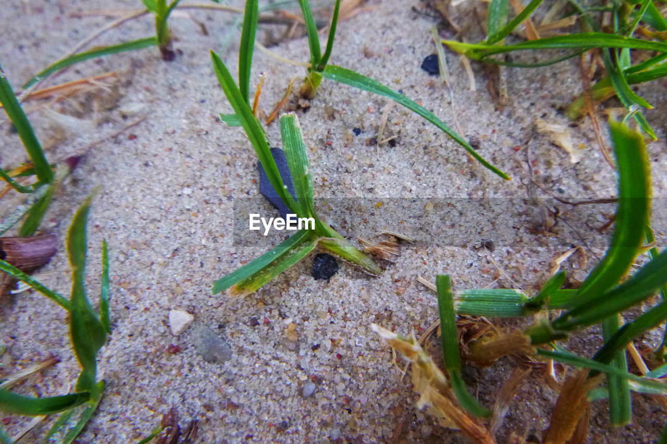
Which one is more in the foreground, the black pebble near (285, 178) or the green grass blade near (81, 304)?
the green grass blade
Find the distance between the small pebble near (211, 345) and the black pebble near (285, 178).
approx. 38mm
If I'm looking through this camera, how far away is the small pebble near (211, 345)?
approx. 93mm
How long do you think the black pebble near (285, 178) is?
approx. 16mm
